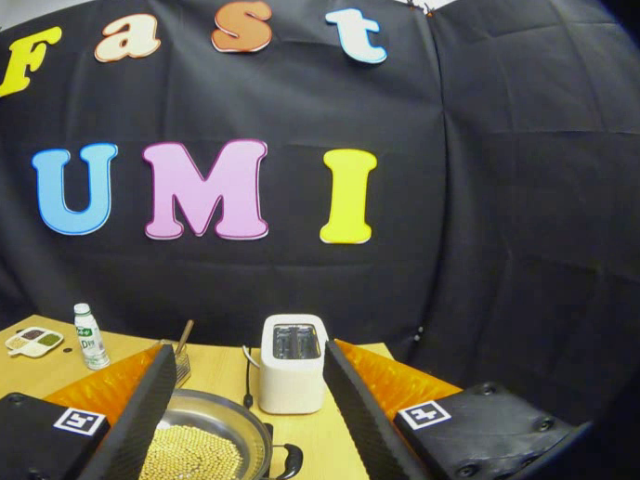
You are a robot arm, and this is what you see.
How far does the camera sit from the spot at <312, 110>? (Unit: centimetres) 86.9
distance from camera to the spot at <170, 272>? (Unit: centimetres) 84.4
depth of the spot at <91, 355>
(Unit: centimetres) 51.1
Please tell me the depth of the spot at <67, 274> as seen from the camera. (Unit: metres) 0.756
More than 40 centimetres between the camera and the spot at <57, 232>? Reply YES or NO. YES.
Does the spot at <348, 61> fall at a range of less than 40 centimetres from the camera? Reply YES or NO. NO.
